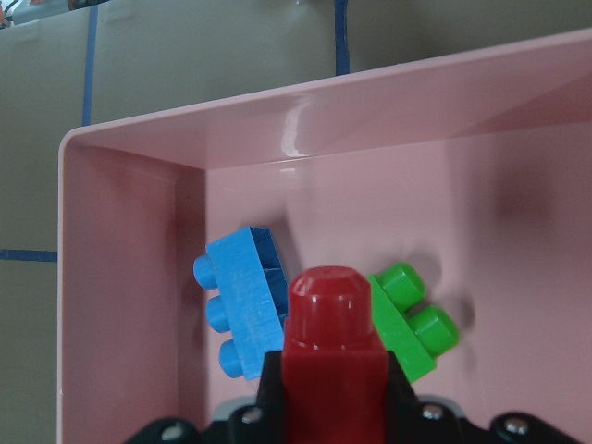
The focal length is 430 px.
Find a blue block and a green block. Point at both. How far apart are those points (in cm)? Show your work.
Blue block: pixel (239, 264), depth ≈ 28.5 cm
Green block: pixel (422, 337), depth ≈ 24.6 cm
Difference in the image plane ≈ 11.7 cm
Depth difference = 28.5 - 24.6 = 3.9 cm
Total distance = √(difference in the image plane² + depth difference²) = √(11.7² + 3.9²) = 12.3 cm
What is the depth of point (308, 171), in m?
0.310
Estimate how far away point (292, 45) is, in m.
0.323
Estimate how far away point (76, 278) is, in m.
0.265
